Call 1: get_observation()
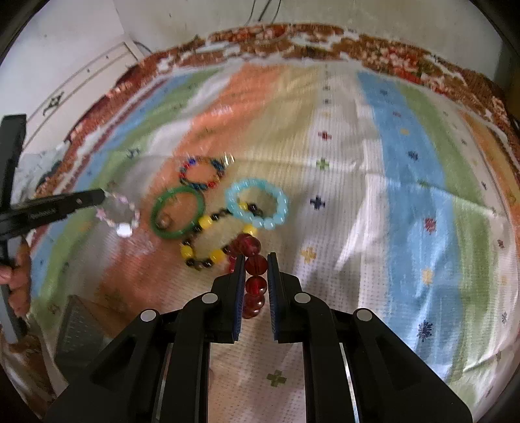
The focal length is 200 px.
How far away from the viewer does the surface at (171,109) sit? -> around 15.1 in
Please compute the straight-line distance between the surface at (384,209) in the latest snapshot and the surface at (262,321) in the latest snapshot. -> around 6.6 in
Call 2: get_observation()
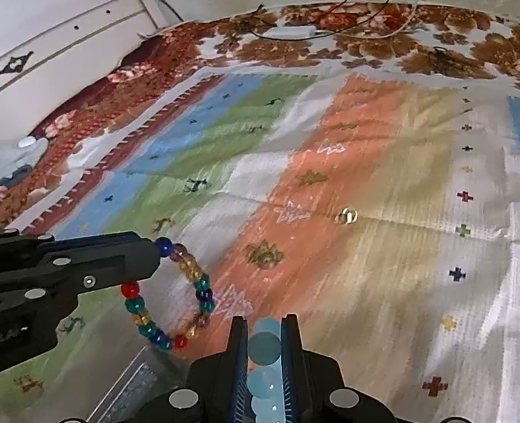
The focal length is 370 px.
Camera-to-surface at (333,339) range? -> around 11.0 in
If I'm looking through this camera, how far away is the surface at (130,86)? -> around 34.8 in
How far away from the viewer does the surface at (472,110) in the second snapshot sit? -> around 20.4 in
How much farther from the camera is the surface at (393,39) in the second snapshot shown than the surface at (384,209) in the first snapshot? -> 23.5 in
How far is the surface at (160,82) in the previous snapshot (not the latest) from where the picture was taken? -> around 21.0 in
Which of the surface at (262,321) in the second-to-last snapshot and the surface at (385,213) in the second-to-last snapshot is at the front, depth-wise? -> the surface at (262,321) in the second-to-last snapshot
